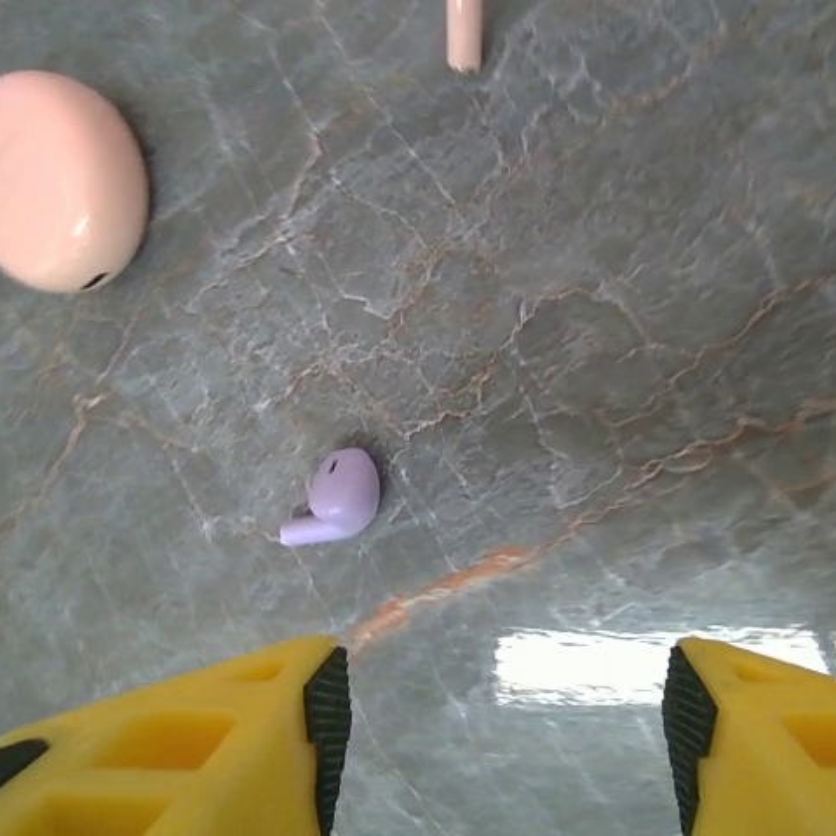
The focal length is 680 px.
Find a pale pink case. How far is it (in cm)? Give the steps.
Position in the image: (51, 169)
Edge pixels: (51, 74), (51, 289)
Size in pixels = 289 - 74 = 215 px
True size: about 4.8 cm
Depth = focal length * true size / size in pixels = 680 * 4.8 / 215 = 15.2 cm
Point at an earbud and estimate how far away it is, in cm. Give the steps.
Position in the image: (345, 492)
Edge pixels: (308, 487), (367, 525)
Size in pixels = sqrt((367 - 308)^2 + (525 - 487)^2) = 70 px
True size: about 1.5 cm
Depth = focal length * true size / size in pixels = 680 * 1.5 / 70 = 14.6 cm
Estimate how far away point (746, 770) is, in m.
0.065
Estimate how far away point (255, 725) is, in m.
0.067
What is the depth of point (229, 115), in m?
0.150
